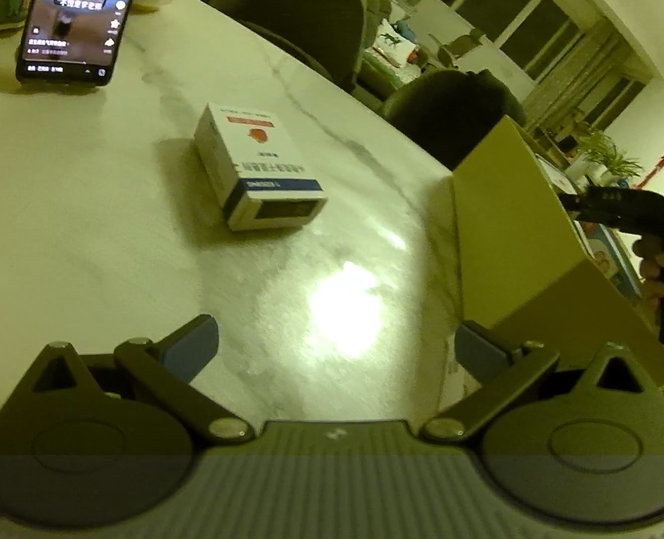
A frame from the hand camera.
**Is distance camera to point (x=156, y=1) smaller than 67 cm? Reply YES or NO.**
YES.

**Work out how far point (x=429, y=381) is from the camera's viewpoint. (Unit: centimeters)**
21.5 cm.

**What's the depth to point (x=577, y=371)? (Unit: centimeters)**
7.3 cm.

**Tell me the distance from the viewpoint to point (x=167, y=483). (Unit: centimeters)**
4.7 cm.

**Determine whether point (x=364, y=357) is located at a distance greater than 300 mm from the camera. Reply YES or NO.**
NO.

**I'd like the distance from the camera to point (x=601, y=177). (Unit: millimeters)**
2463 mm.

